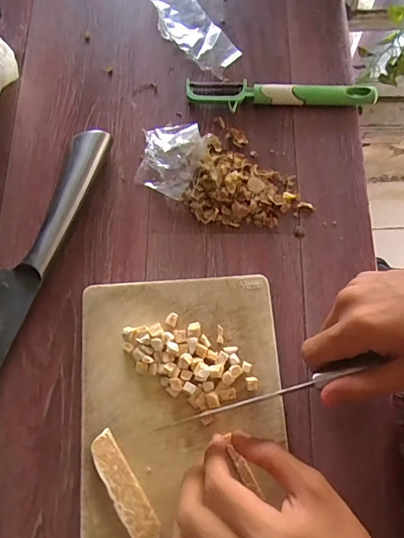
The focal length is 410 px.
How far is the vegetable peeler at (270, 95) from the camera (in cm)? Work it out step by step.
Edge pixels: (186, 95), (377, 99)
True size ≈ 17.6 cm
Size in the image = √((377 − 186)² + (99 − 95)²) = 191 px
Distance from the camera = focal length × true size ÷ size in the image = 410 × 17.6 ÷ 191 = 37.8 cm
